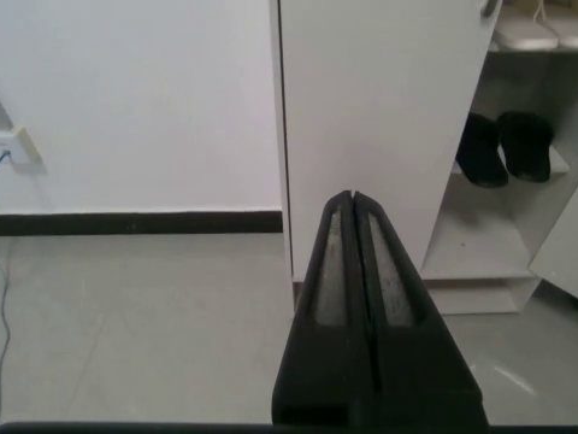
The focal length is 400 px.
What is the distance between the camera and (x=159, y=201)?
43.24 inches

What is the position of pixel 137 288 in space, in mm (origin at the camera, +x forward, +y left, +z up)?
(1047, 387, -184)

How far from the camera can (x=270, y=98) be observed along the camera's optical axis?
890 mm

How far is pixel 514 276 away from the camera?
0.844 metres

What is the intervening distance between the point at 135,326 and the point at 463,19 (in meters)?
0.920

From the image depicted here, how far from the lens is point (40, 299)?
1040 mm

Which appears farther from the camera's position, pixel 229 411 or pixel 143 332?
pixel 143 332

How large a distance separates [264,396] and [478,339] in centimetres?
51.8

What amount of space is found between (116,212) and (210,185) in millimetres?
282

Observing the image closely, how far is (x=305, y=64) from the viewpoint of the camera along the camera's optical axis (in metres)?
0.516

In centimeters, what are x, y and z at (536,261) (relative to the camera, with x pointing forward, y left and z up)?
(80.6, -53.1, -9.4)

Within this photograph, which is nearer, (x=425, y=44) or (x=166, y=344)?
(x=425, y=44)

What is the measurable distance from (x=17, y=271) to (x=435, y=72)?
1136 mm

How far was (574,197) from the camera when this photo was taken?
68.5 cm

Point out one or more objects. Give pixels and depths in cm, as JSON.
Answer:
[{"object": "black slippers", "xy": [505, 147], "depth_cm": 76.9}]

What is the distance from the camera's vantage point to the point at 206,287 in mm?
1040

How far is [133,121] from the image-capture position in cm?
93.6
